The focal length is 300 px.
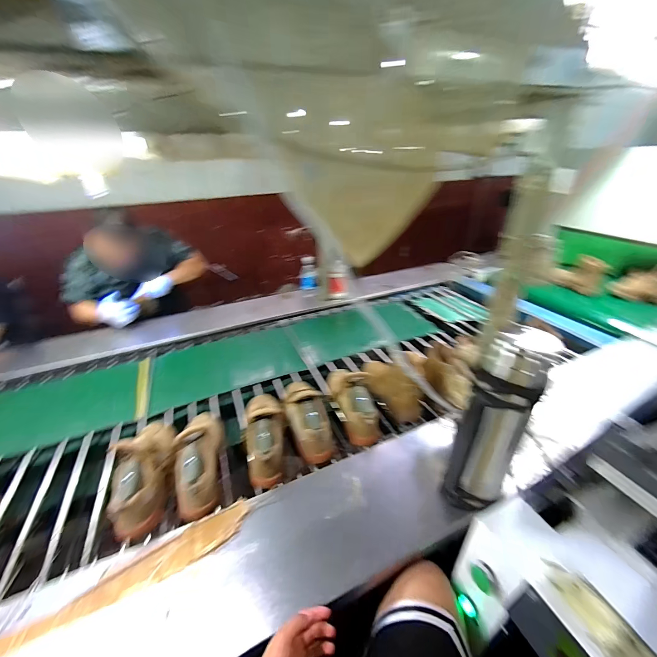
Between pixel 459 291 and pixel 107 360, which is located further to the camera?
pixel 459 291

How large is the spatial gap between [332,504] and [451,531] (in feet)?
0.80

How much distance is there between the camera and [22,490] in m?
0.78

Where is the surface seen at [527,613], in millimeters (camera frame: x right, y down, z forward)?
(284, 407, 429)

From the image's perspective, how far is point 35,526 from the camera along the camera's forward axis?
0.69 m

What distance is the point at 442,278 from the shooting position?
1801 millimetres

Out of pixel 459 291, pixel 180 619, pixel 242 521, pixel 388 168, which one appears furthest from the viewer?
pixel 459 291

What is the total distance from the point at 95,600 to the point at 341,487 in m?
0.48

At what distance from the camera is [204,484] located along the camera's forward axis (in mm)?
661

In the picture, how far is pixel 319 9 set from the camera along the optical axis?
304 mm

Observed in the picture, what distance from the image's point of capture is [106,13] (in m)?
0.21

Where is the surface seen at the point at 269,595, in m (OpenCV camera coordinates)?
(-0.106, 0.478, 0.537)

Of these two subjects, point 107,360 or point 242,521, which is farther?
point 107,360

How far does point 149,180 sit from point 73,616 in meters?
1.22

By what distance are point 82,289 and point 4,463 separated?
0.73 metres

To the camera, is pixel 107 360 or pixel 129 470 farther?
pixel 107 360

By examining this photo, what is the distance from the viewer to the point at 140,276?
1.42 m

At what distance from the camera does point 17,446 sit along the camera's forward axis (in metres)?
0.90

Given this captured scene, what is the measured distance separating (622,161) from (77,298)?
276.3 centimetres

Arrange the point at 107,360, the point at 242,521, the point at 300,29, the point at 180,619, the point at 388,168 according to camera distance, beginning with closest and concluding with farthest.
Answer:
the point at 300,29, the point at 388,168, the point at 180,619, the point at 242,521, the point at 107,360

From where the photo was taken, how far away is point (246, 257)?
2565 mm

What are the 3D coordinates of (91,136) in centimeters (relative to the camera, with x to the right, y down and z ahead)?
(-78.0, -63.3, 98.9)

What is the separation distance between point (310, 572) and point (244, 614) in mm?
126
